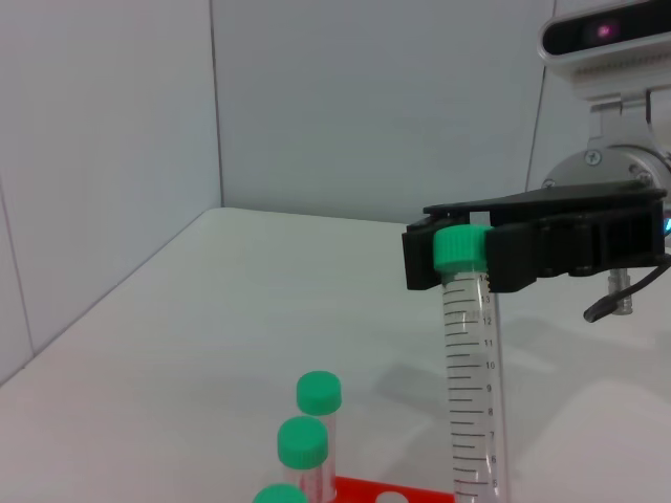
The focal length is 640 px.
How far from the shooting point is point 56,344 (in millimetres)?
535

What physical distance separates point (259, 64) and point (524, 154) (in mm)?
340

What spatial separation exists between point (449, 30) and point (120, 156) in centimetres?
38.8

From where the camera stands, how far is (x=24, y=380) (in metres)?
0.49

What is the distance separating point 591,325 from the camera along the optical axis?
1.930ft

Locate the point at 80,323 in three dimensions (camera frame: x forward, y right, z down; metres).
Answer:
(0.569, -0.219, 0.061)

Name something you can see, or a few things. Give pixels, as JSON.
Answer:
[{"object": "test tube", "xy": [469, 357]}]

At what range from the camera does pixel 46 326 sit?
1.746 feet

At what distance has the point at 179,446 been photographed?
428 millimetres

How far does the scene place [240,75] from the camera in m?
0.80

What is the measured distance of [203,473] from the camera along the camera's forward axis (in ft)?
1.33

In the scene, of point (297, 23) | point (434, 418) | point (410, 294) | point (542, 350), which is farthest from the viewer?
point (297, 23)

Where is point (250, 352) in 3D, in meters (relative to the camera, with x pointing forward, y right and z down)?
(0.533, -0.065, 0.082)

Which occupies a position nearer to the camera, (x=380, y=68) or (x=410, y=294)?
(x=410, y=294)

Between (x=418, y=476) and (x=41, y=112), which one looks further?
(x=41, y=112)

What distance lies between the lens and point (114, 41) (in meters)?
0.58

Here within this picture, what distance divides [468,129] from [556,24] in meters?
0.44

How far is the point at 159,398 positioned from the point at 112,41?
32.5 cm
